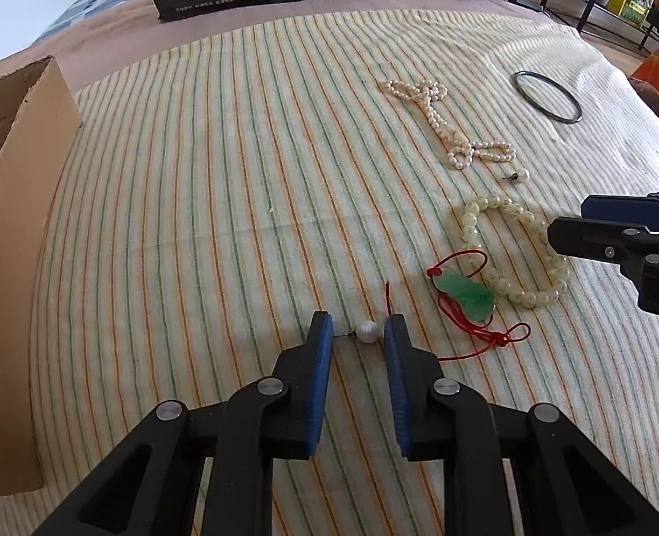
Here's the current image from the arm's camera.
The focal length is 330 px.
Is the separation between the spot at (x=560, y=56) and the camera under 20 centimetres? no
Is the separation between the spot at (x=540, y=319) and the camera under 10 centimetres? no
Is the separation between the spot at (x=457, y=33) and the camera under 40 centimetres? yes
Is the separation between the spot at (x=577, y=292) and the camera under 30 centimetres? yes
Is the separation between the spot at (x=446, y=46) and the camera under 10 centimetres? no
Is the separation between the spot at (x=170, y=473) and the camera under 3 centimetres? no
